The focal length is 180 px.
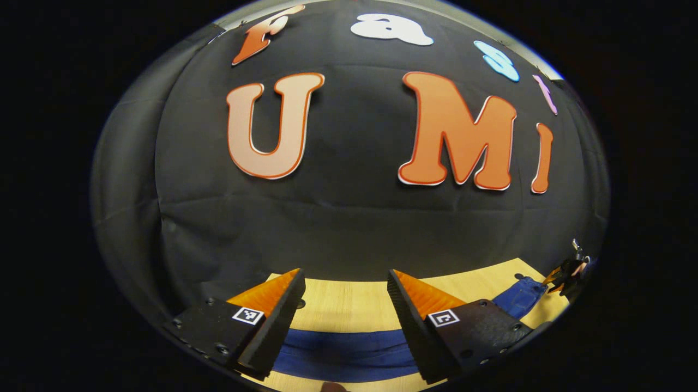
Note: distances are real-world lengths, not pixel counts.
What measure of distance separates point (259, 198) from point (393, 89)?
17.15 inches

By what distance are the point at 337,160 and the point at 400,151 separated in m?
0.14

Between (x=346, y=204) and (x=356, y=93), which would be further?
(x=346, y=204)

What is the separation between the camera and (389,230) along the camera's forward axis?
1.416 feet

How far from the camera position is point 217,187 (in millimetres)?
382

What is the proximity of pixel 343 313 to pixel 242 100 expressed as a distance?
695 millimetres

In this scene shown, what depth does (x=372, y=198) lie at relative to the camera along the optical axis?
39.5 centimetres

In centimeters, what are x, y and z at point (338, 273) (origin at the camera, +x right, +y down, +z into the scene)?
(-3.3, 26.3, 51.4)

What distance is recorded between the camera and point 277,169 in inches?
14.45

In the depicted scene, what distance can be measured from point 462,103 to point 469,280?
0.66 meters

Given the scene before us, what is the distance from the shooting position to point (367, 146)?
34.9 cm

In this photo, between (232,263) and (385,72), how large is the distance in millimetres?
795

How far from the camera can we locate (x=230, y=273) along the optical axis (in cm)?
50.0

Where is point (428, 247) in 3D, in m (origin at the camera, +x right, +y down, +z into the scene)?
(0.234, 0.157, 0.459)

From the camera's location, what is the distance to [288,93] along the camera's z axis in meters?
0.29

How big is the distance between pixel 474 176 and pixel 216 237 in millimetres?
784

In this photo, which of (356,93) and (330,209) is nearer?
(356,93)

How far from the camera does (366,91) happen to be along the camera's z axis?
300mm

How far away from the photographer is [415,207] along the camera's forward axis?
1.319 ft

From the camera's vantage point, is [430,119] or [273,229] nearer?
[430,119]

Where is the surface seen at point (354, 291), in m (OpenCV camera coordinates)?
(0.020, 0.335, 0.503)
